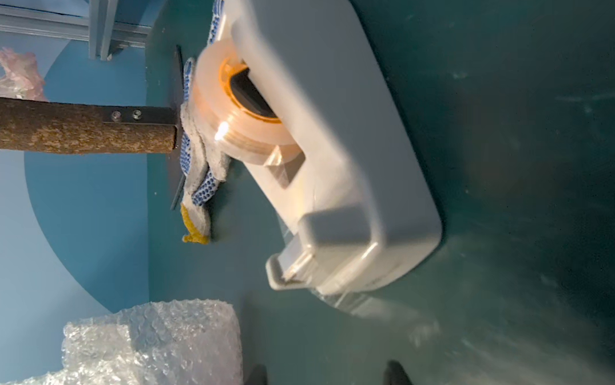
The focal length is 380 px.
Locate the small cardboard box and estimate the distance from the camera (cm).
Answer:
Not in this picture.
How far is the spot at pixel 122,213 from where the picture was taken? I need it in cm.
Answer:
80.1
what is distance of the spot at pixel 299,341 to the camera
I need it in cm.
Answer:
21.7
Say how much deeper the white tape dispenser at 332,135 sits than the spot at pixel 535,211. I need it in cm.
Answer:
2.2
